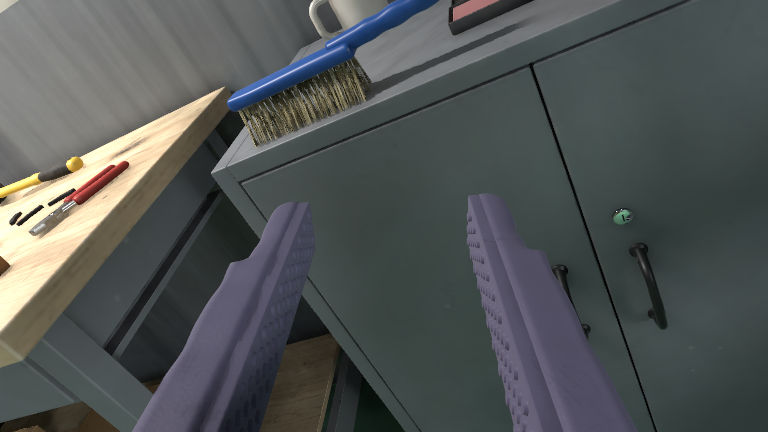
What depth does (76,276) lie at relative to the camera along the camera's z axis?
618mm

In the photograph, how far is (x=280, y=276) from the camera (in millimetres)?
125

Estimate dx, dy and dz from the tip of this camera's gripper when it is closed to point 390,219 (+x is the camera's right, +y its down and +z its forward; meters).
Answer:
(0.006, 0.002, 0.461)

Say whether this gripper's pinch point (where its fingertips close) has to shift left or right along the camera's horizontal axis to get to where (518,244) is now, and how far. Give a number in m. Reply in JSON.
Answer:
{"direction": "right", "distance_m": 0.032}

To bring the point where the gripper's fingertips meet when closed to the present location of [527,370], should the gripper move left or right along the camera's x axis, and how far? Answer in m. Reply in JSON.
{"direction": "right", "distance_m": 0.023}

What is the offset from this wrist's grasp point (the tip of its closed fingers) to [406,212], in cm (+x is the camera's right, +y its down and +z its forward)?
(2.5, -0.6, 45.2)

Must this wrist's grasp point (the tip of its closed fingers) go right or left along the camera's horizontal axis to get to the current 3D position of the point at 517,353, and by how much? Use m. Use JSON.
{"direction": "right", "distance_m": 0.022}

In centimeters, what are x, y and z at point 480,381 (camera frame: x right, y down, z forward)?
(14.4, 24.7, 78.5)

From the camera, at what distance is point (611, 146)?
21.41 inches

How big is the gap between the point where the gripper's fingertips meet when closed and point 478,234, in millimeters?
35

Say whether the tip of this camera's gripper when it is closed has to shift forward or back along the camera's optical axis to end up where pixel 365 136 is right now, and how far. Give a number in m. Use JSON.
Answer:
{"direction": "forward", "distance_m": 0.400}

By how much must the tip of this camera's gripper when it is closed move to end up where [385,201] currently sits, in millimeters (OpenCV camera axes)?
(0, -19, 447)

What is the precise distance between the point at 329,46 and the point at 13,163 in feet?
3.424

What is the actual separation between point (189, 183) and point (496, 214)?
88.1 cm

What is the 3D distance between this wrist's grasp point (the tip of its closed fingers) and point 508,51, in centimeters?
38.4

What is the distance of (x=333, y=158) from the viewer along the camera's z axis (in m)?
0.589

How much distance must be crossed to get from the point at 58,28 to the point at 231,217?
0.505 metres

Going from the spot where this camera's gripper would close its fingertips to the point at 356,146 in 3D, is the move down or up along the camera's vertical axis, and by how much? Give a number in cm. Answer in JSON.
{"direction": "up", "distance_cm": 7.8}

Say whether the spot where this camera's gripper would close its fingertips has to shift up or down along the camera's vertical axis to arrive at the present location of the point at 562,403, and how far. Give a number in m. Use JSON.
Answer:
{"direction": "down", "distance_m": 0.027}

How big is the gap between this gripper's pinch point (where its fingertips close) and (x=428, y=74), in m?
0.401
